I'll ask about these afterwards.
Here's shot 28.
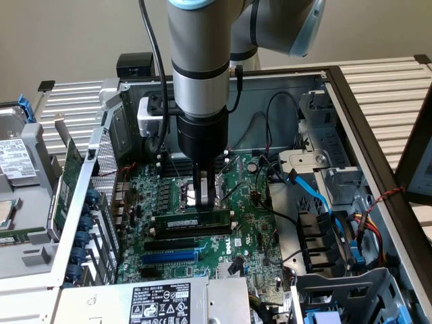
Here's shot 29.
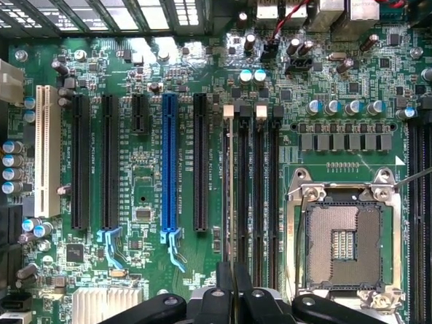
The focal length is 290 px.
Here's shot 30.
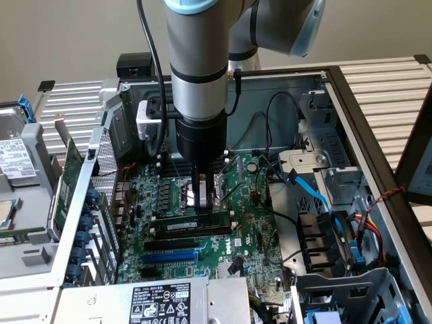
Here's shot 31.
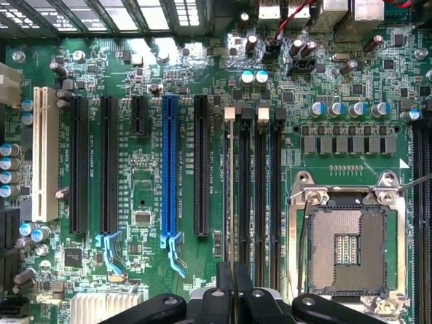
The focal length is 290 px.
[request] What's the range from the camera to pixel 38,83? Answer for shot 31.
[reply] 19 centimetres
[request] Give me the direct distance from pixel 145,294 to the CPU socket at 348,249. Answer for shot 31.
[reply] 14 centimetres
